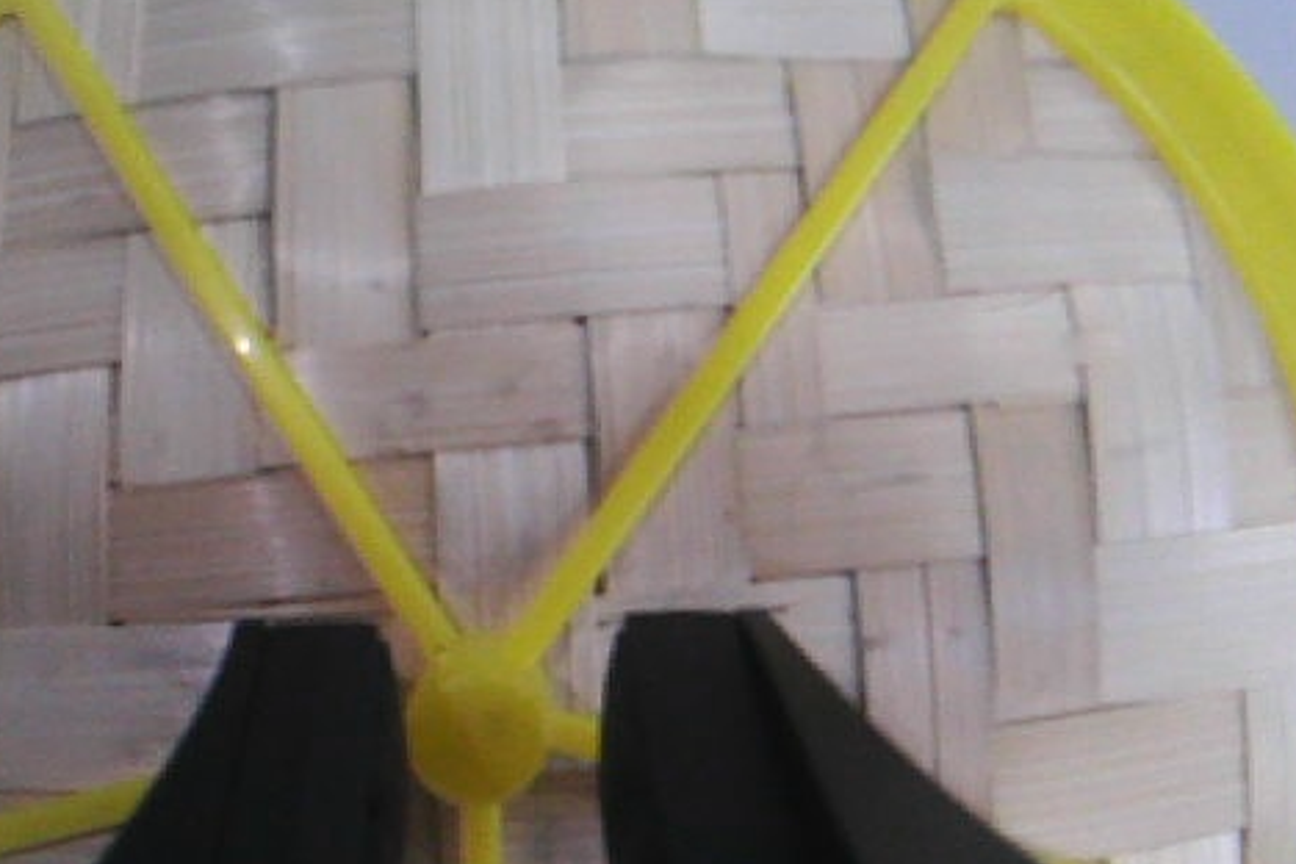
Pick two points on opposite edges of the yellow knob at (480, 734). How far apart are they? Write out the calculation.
True size ≈ 1.6 cm
Opposite edges: (480, 635), (480, 804)
Apparent size = 804 - 635 = 169 px
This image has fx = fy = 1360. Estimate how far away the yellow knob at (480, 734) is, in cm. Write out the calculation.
Distance from the camera = focal length * true size / apparent size = 1360 * 1.6 / 169 = 12.9 cm
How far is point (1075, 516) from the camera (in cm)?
14.8
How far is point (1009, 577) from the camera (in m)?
0.15
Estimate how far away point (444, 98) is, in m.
0.15
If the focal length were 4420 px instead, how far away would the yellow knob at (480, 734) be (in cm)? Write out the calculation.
Distance from the camera = focal length * true size / apparent size = 4420 * 1.6 / 169 = 41.8 cm
